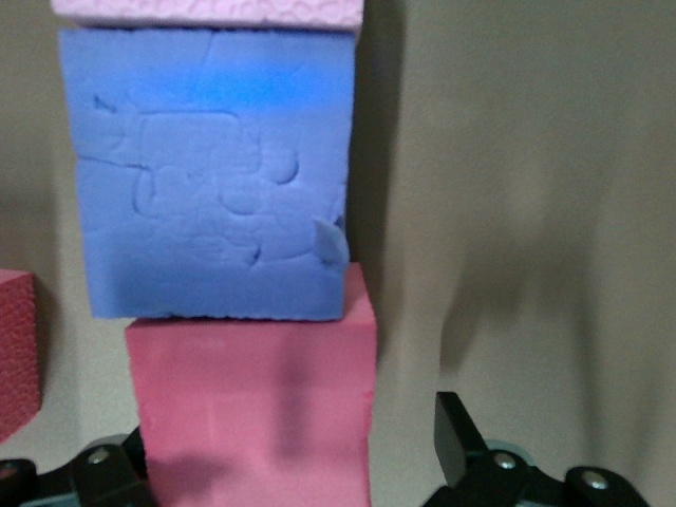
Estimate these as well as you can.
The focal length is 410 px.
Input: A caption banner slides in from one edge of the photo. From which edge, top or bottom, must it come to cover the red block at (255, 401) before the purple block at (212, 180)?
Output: bottom
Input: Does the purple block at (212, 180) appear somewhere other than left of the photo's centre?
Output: no
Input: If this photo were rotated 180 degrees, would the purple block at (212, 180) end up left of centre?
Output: no
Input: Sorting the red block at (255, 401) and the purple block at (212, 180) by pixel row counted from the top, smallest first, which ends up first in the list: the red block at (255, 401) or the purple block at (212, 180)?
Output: the purple block
